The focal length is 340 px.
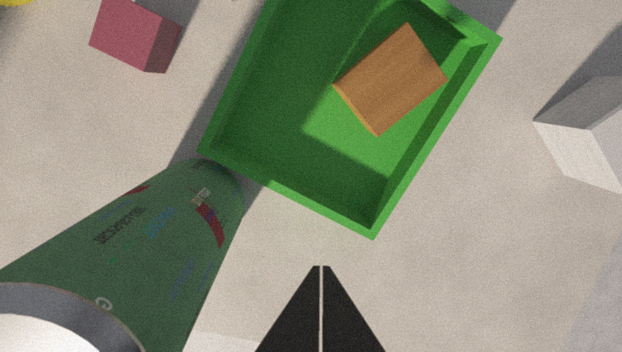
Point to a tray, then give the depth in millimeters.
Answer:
[312, 123], 189 millimeters

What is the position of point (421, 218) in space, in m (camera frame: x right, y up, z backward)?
(0.068, -0.026, -0.209)

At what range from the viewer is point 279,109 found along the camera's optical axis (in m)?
0.187

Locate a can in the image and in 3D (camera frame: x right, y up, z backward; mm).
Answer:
[126,268], at (-47, -23, -86)

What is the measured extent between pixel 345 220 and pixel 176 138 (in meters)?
0.106

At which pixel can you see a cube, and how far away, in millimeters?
(587, 133), 158 millimeters

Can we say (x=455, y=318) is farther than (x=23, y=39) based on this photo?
Yes

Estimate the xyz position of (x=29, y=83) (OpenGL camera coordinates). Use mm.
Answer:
(-152, 50, -183)

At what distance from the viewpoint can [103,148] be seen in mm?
193

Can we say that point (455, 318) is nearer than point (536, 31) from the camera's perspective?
No

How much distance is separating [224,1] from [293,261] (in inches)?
6.04

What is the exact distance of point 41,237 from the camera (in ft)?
0.677

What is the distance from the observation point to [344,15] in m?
0.175

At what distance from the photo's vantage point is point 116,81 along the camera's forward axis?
0.604ft

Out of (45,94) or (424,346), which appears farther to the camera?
(424,346)

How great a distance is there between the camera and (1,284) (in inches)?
2.77

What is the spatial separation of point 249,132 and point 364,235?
0.086 m

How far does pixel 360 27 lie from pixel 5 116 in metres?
0.200

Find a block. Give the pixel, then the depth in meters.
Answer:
(390, 80), 0.160 meters

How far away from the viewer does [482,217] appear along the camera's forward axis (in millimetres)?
210

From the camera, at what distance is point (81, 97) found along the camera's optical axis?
0.610ft
